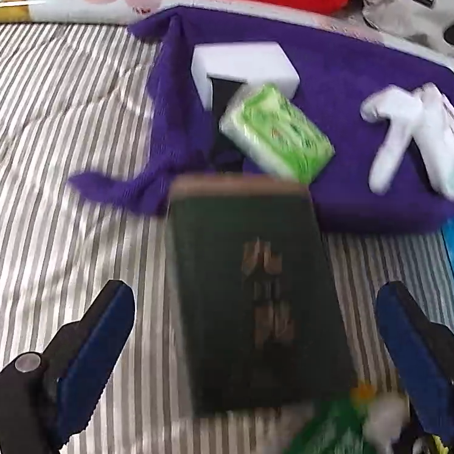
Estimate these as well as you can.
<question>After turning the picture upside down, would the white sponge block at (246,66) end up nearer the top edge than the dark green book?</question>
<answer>no</answer>
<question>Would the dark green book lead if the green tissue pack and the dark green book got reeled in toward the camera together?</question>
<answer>yes</answer>
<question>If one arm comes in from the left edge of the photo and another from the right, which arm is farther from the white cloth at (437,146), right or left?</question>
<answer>left</answer>
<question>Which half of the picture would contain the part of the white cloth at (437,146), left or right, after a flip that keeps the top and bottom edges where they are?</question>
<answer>left</answer>
